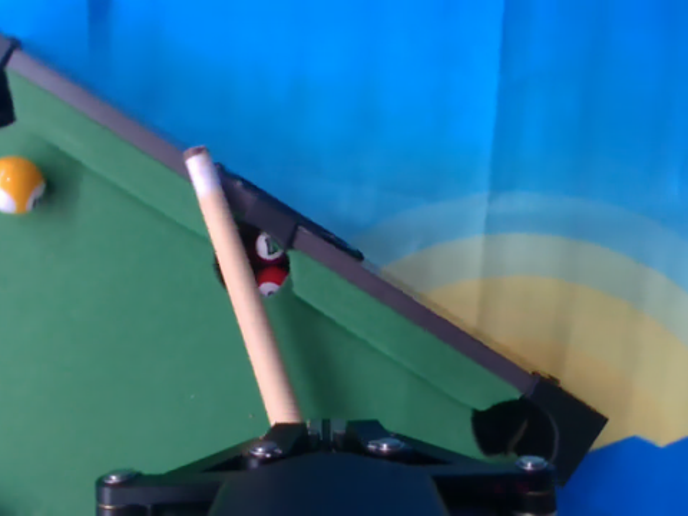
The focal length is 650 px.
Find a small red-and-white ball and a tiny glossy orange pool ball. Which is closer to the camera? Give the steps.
Small red-and-white ball: pixel (271, 278), depth ~ 32.9 cm
Tiny glossy orange pool ball: pixel (15, 182), depth ~ 28.3 cm
Depths: 28.3 < 32.9
Closer to the camera: tiny glossy orange pool ball
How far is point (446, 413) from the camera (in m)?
0.311
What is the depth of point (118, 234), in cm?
30.5
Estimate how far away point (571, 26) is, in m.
0.354
